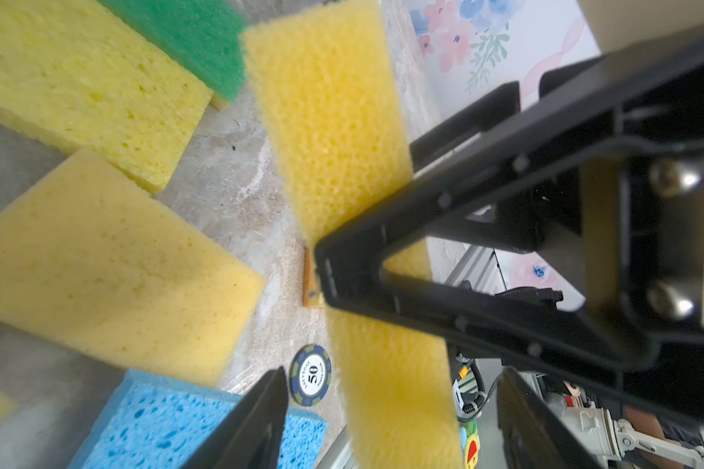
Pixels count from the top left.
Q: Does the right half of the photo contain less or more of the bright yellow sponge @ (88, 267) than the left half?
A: Less.
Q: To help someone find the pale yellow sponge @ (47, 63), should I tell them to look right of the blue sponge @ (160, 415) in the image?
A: No.
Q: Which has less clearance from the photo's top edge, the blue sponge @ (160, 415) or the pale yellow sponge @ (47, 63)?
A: The pale yellow sponge.
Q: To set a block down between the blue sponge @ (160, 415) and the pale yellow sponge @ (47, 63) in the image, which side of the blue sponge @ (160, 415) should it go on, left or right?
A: Left.
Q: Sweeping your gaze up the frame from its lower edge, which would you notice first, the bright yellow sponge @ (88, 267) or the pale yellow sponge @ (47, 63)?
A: The bright yellow sponge.
